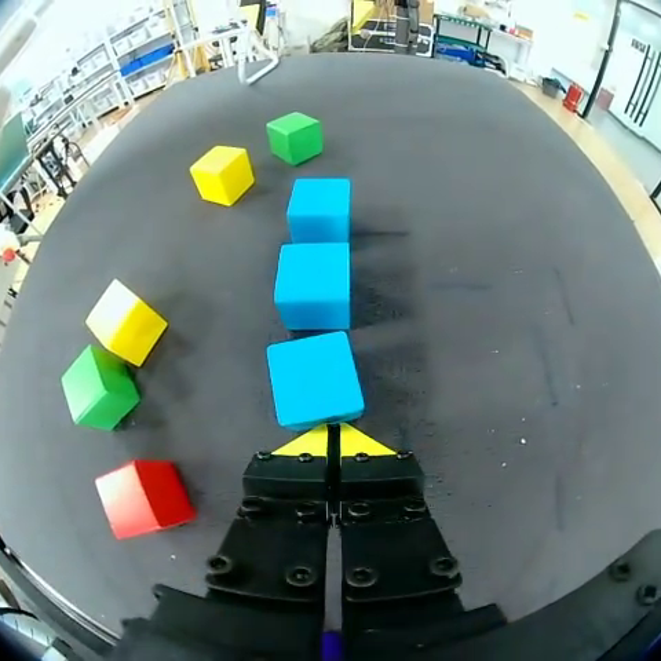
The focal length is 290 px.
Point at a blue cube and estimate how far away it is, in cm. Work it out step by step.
Pixel: (313, 372)
Endpoints: (305, 339), (323, 424)
Apparent size = sqrt((323 - 305)**2 + (424 - 339)**2) = 87 px
Physical size ~ 3.0 cm
Depth = focal length * physical size / apparent size = 290 * 3.0 / 87 = 10.0 cm
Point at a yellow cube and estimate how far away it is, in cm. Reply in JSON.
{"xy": [123, 322], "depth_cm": 10.9}
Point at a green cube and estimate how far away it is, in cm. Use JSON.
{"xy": [295, 134], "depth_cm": 17.3}
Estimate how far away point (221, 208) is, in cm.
17.7
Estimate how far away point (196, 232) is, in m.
0.169
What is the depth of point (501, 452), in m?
0.109
